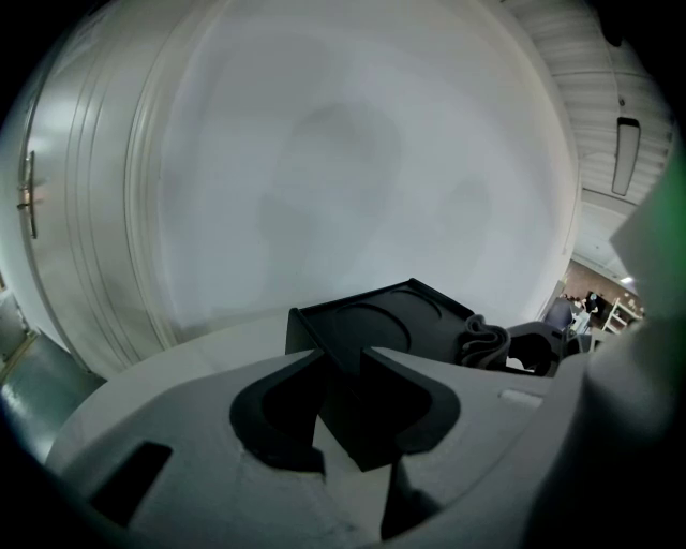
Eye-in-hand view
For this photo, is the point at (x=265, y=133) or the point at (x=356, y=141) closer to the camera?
The point at (x=265, y=133) is nearer the lens.

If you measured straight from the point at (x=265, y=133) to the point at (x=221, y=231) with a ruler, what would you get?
roughly 175 millimeters

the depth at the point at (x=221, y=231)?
It's roughly 235 millimeters from the lens.

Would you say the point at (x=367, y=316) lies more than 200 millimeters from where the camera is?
No

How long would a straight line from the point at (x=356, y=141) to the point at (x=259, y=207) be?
~196 millimeters

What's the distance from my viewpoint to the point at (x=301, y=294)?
324 millimeters from the camera.

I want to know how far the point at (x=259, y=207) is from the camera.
About 238 millimeters from the camera.

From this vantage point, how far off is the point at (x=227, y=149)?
Estimated at 184 millimeters.

